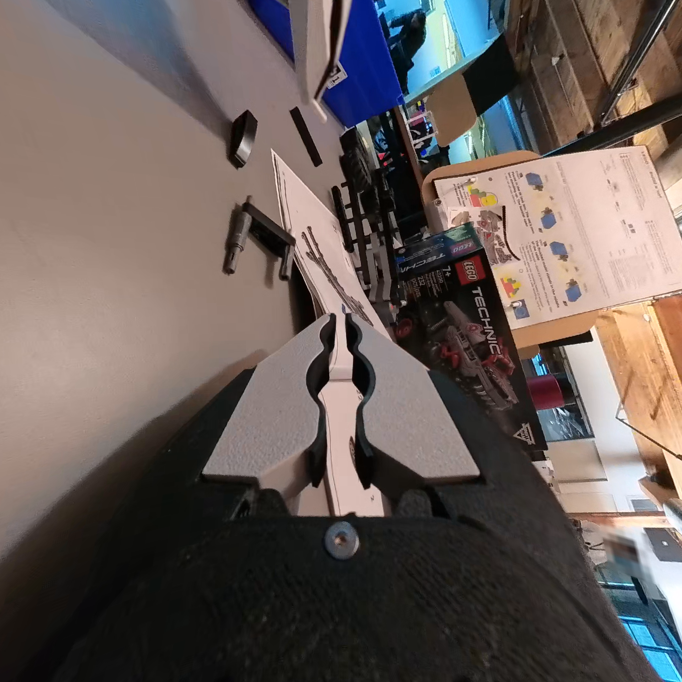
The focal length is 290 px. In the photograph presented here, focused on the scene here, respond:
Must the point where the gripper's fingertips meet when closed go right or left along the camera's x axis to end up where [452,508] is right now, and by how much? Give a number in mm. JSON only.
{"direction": "right", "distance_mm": 23}

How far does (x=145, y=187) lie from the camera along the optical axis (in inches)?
4.76

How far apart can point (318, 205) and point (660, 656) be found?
821.1cm

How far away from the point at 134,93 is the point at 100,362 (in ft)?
0.41

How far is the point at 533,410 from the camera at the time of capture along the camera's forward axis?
1.162ft

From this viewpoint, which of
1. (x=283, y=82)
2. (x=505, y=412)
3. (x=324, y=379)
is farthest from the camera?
(x=505, y=412)

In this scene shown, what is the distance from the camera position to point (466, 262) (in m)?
0.36

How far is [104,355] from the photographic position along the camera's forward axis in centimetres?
9.1

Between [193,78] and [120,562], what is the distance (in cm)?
23.2

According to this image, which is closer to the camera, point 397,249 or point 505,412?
point 505,412

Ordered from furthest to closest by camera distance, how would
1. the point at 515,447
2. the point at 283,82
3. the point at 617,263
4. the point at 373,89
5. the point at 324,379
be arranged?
the point at 617,263 > the point at 373,89 > the point at 283,82 > the point at 324,379 > the point at 515,447

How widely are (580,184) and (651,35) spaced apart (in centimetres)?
425.9

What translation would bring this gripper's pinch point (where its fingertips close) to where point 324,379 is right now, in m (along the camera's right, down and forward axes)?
(-0.006, 0.029, -0.044)

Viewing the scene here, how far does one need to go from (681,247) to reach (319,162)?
0.68m

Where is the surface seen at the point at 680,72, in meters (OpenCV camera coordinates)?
(3.554, -2.806, 2.996)

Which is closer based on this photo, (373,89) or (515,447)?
(515,447)

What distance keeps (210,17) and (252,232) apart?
0.557 feet

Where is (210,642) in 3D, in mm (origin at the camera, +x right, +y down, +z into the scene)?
(-18, 41, 39)

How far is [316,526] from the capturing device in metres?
0.05

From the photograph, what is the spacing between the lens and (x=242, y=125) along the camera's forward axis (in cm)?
18.4

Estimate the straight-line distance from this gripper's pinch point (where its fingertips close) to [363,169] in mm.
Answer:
367

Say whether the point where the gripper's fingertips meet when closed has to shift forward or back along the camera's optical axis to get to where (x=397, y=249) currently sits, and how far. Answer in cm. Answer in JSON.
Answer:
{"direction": "forward", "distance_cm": 30.2}

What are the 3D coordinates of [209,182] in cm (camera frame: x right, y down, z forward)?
(-7.2, -8.7, 15.6)

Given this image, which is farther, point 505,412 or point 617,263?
point 617,263

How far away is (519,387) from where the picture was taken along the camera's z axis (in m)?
0.36

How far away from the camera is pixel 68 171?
0.316 feet

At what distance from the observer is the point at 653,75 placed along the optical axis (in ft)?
10.64
